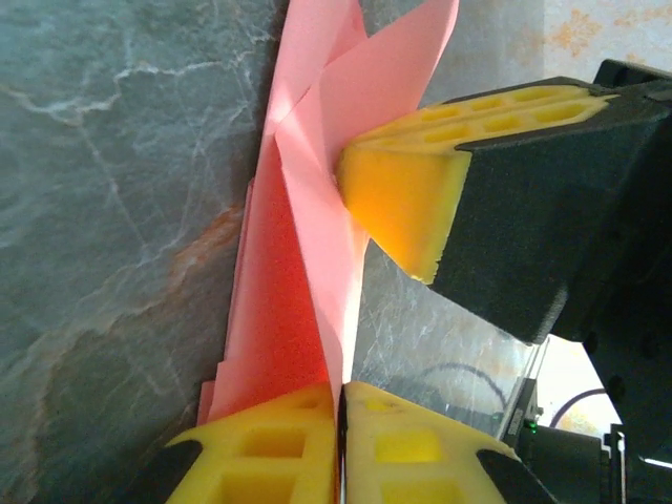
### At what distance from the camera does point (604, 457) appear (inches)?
12.5 in

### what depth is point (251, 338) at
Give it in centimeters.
8.8 cm

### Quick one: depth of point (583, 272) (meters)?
0.095 m

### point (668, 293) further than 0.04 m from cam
yes

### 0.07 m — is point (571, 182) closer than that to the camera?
no

